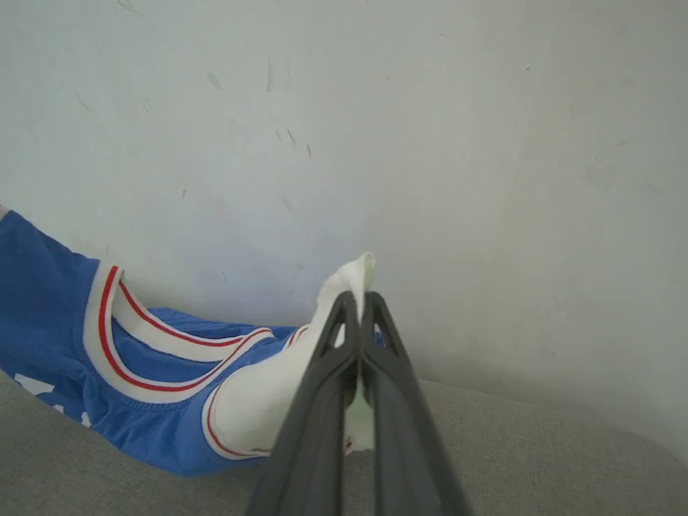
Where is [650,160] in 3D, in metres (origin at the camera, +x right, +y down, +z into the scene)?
(0.247, -0.079, 0.264)

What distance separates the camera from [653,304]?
0.33m

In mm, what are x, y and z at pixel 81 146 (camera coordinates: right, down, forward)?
(-357, -152, 485)

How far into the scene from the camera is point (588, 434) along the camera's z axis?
0.30 m

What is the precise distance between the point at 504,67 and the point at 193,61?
29.8 centimetres

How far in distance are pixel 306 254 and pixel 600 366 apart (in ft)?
1.23

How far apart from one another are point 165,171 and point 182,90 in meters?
0.12

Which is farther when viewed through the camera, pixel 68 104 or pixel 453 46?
pixel 68 104

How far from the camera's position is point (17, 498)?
0.838 feet

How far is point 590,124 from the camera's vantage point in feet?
0.87

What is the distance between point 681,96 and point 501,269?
20.2 cm

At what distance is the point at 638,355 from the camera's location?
363 millimetres

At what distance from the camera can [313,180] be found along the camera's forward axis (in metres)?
0.39

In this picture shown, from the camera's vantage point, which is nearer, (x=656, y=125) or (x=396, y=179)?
(x=656, y=125)

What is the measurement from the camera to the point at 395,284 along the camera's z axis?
428mm

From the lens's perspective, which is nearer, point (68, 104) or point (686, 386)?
point (686, 386)

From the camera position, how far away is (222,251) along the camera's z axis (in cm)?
50.6

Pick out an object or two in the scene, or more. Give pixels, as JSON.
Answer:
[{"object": "collar", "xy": [173, 344]}]
